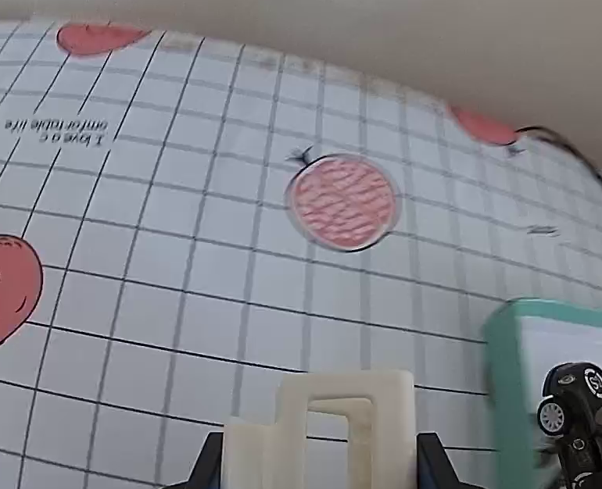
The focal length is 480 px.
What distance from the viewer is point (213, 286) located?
211 mm

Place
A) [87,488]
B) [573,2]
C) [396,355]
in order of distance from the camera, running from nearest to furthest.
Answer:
[87,488] → [396,355] → [573,2]

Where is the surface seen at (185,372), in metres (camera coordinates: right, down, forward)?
(-0.047, 0.051, 0.187)

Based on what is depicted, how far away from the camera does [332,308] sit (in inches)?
8.66

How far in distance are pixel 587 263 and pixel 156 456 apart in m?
0.29

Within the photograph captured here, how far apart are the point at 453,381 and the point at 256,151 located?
0.516 ft

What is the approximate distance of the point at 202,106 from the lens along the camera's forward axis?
0.27 m

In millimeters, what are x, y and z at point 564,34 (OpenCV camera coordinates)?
(218, -188, 337)

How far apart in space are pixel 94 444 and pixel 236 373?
65 mm

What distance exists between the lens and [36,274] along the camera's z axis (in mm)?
192

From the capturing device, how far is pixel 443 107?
32.8cm

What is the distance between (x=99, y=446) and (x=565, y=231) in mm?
308

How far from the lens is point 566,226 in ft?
0.99

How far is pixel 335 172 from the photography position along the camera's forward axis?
0.27 m

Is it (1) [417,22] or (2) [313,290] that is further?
(1) [417,22]

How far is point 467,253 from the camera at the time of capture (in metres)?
0.26

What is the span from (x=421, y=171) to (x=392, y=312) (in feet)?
0.33

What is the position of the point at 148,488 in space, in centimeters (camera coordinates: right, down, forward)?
(-5.9, 9.0, 15.8)

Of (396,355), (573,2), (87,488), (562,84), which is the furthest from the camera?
(562,84)

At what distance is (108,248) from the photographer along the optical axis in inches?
8.19

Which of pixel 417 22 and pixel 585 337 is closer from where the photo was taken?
pixel 585 337

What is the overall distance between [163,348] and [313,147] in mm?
143

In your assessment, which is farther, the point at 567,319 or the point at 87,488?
the point at 567,319
